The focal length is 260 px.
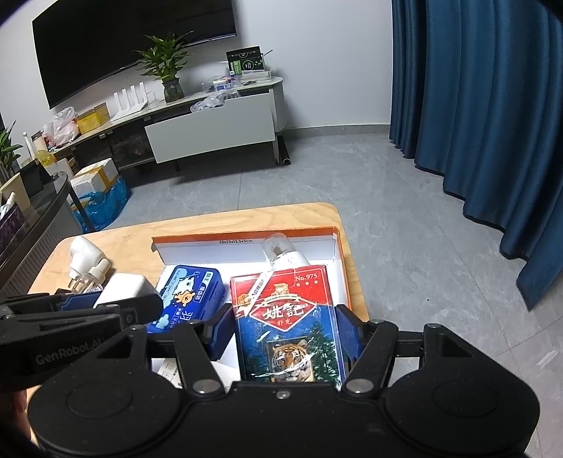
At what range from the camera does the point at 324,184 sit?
3.874 ft

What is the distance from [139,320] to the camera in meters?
0.136

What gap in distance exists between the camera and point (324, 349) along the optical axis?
0.123 metres

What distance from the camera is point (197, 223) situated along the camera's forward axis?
0.401 m

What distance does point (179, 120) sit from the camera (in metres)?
1.029

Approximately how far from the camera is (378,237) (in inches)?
35.06

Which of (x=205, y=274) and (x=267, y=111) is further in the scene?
(x=267, y=111)

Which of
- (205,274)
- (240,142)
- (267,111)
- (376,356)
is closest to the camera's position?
(376,356)

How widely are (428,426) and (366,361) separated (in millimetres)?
30

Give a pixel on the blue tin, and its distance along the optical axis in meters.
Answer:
(187, 294), 0.252 meters

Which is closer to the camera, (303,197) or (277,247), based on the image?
(277,247)

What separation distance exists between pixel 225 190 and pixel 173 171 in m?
0.496

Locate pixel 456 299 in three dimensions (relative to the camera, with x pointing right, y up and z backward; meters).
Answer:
(0.526, -0.160, -0.660)

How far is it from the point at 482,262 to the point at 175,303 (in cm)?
95.4

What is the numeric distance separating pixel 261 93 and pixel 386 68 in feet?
2.746

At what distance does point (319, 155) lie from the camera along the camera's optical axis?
1.399 meters

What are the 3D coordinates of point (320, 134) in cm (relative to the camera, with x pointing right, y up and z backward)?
(24.4, 73.5, -159.3)

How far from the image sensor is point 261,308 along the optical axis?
13.5 centimetres
